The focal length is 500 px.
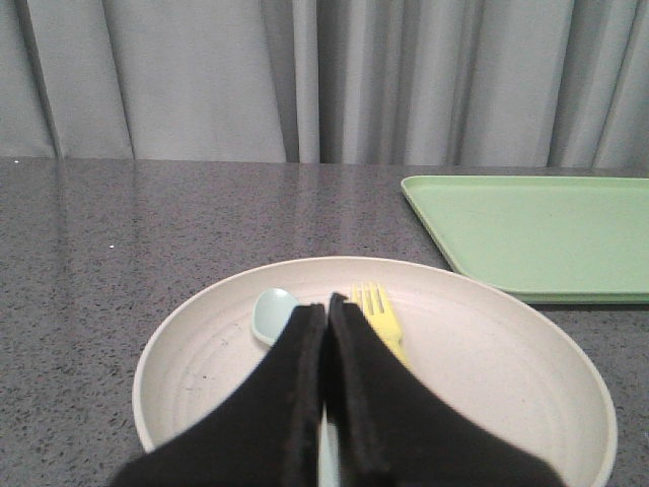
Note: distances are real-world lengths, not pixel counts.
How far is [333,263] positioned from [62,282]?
7.12 inches

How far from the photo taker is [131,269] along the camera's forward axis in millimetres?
355

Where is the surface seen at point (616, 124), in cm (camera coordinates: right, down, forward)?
(38.1, -12.7, 65.7)

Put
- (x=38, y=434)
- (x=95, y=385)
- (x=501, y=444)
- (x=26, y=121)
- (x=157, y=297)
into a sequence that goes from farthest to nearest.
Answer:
(x=26, y=121) → (x=157, y=297) → (x=95, y=385) → (x=38, y=434) → (x=501, y=444)

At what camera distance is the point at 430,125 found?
651 mm

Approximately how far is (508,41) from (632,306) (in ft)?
1.345

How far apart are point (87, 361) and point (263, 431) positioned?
0.226 metres

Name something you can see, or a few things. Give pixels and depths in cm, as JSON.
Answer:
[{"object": "pale blue spoon", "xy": [273, 311], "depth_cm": 28.2}]

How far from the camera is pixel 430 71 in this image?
626 mm

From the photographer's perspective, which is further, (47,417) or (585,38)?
(585,38)

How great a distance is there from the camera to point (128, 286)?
33.1 centimetres

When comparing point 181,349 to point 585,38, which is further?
point 585,38

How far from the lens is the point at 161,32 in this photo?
58.9 centimetres

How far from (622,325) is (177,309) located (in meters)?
0.260

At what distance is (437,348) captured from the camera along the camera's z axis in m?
0.270

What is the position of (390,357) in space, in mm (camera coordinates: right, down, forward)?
(12, 25, 91)

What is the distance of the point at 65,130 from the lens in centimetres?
61.6

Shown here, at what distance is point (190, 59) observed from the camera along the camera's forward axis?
1.971 ft
